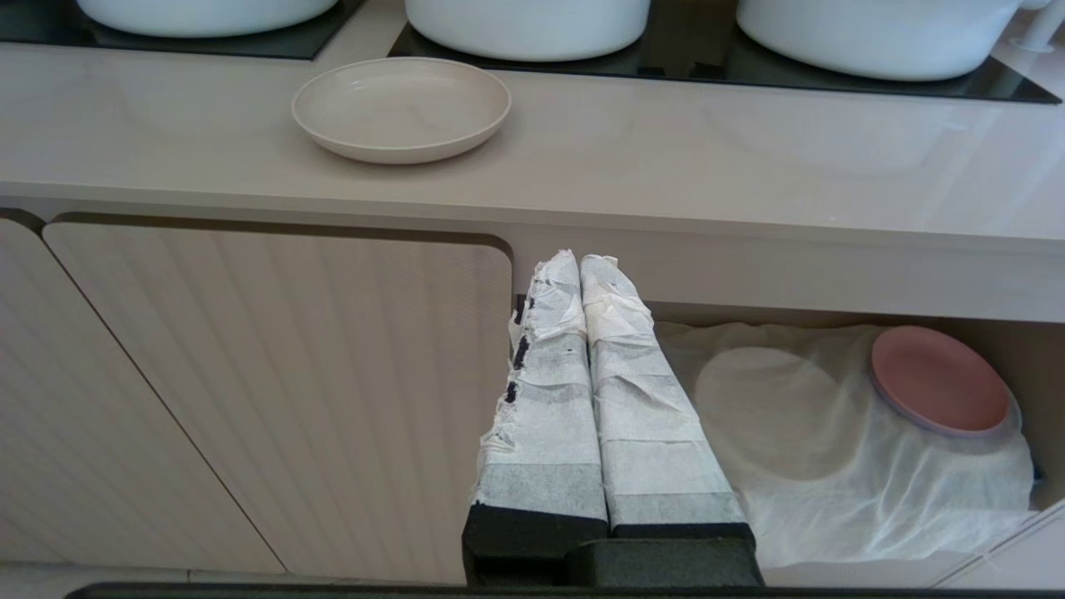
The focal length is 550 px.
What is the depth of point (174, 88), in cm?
54.9
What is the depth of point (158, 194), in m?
0.428
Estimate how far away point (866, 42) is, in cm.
62.0
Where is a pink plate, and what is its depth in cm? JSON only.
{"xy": [941, 383], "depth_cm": 84.6}
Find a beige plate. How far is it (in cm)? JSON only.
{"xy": [397, 111], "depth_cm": 53.0}
